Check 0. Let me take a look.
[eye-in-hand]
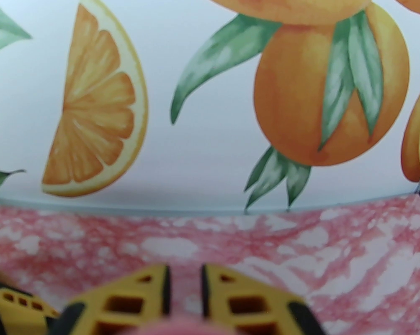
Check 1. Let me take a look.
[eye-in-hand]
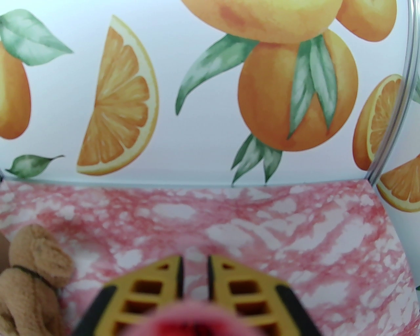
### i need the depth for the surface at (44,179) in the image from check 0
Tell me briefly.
It's roughly 44.2 cm from the lens.

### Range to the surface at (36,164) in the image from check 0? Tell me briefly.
I'd say 42.1 cm.

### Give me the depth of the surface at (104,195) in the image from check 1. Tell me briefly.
Roughly 45.3 cm from the viewpoint.

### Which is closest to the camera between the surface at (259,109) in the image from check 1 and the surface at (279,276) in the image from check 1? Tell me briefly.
The surface at (279,276) in the image from check 1.

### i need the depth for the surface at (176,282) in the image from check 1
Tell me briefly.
Looks like 6.8 cm.

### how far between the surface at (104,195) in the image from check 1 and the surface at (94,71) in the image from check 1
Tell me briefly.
It's about 26.5 cm.

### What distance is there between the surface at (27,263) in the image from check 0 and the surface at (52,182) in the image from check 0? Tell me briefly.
Straight line: 16.3 cm.

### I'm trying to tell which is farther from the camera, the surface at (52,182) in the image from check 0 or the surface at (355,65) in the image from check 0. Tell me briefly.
The surface at (52,182) in the image from check 0 is more distant.

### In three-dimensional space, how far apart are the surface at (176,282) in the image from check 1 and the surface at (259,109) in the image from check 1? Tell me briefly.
Estimated: 36.9 cm.

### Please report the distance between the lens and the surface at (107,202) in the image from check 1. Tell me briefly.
It's 43.8 cm away.

